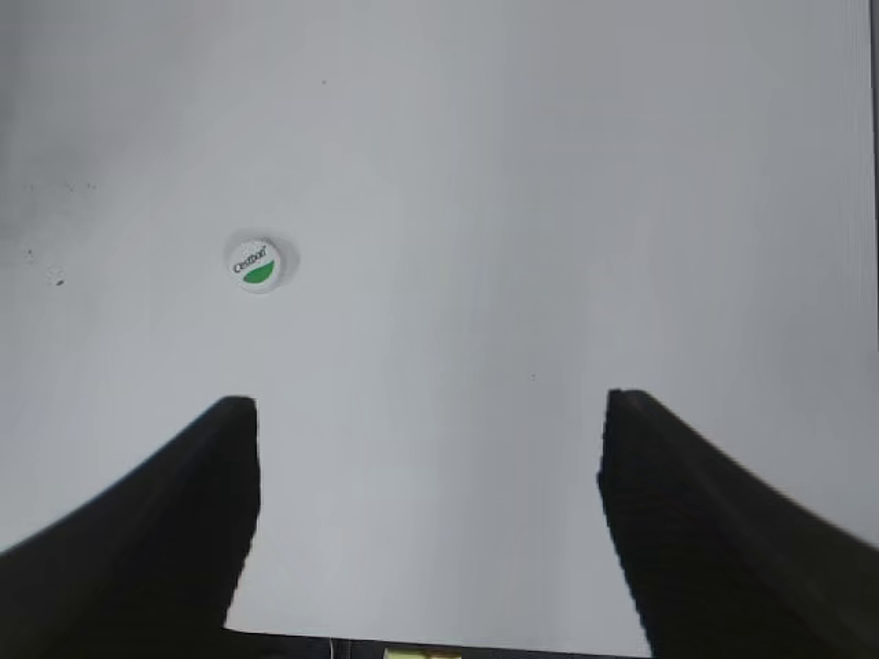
The span of the white cap at (254, 261) from edge to edge is 3.0 cm.
Measured from the camera, the white cap at (254, 261) is 39.1 cm away.
